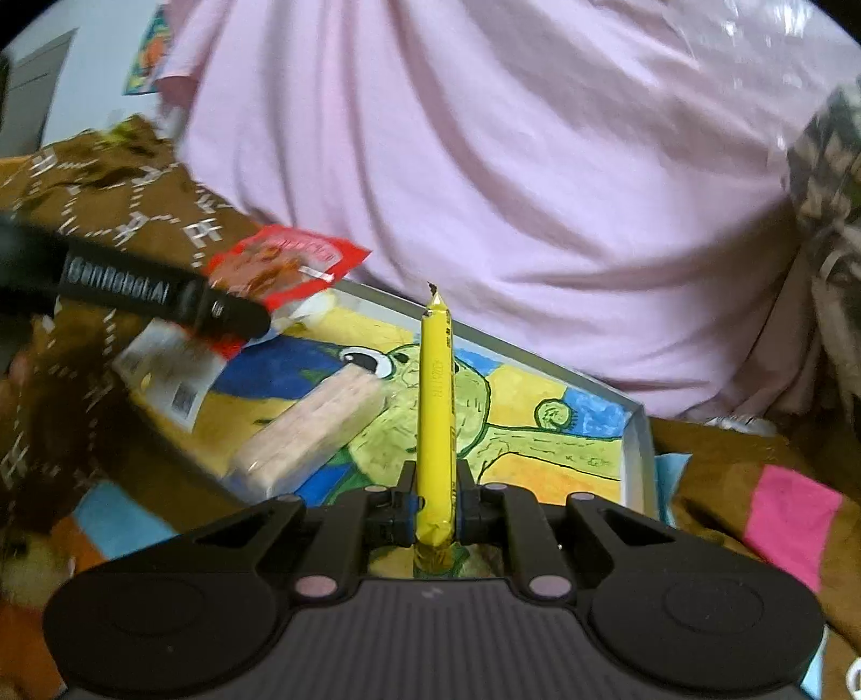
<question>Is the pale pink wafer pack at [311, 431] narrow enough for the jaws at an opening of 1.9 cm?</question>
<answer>No</answer>
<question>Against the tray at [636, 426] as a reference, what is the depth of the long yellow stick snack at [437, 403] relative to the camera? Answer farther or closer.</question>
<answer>closer</answer>
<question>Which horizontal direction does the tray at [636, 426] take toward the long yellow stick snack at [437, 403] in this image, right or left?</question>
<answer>left</answer>
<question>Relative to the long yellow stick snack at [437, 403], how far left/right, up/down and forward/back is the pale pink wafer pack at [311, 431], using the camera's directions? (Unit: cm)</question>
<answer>left by 7.8, down by 2.6, forward by 11.3</answer>
